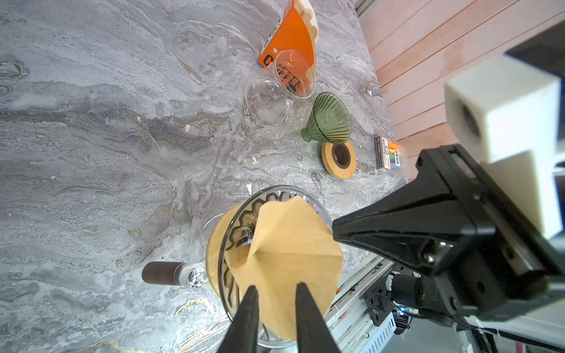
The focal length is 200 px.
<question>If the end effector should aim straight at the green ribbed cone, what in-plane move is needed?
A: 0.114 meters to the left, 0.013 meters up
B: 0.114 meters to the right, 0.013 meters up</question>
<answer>B</answer>
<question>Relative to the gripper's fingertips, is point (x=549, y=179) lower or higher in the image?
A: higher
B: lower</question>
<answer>A</answer>
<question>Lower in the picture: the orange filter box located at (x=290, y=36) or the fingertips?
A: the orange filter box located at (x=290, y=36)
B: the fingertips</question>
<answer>B</answer>
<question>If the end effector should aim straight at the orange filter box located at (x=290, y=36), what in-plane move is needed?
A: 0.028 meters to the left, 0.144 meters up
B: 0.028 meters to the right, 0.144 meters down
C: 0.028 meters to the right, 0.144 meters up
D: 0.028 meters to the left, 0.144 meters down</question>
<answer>C</answer>
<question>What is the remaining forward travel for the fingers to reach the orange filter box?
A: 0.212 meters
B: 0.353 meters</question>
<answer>B</answer>
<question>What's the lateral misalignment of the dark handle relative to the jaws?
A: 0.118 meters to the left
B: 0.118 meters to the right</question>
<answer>A</answer>
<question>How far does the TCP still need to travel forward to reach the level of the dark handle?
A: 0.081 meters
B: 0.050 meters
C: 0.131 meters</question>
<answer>A</answer>
